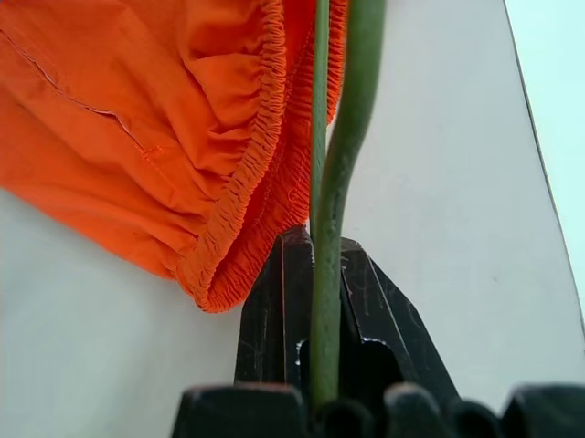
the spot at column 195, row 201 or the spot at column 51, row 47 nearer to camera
the spot at column 195, row 201
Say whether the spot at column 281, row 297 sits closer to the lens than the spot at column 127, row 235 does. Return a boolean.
true
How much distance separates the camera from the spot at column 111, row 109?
around 14.3 centimeters
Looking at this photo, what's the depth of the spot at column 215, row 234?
around 11.5 centimeters
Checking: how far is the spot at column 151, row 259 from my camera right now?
around 13.3 centimeters
